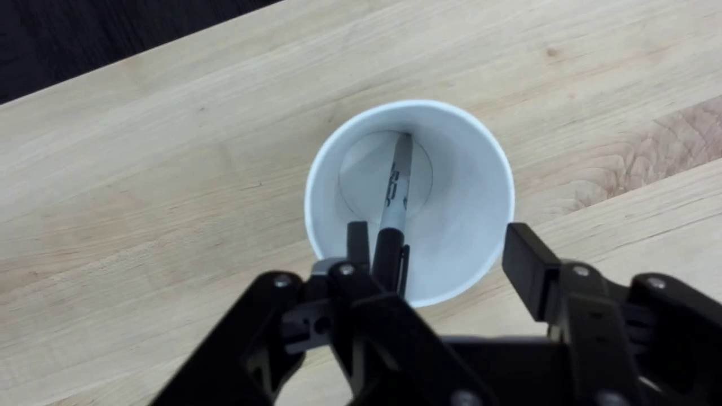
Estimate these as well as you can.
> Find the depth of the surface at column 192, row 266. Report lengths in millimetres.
281 millimetres.
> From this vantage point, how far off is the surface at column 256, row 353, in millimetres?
90 millimetres.
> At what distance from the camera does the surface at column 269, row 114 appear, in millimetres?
266 millimetres.
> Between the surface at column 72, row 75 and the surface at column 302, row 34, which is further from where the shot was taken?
The surface at column 72, row 75.
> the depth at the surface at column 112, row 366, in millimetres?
291 millimetres.
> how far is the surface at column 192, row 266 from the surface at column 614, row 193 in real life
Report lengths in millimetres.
296 millimetres.
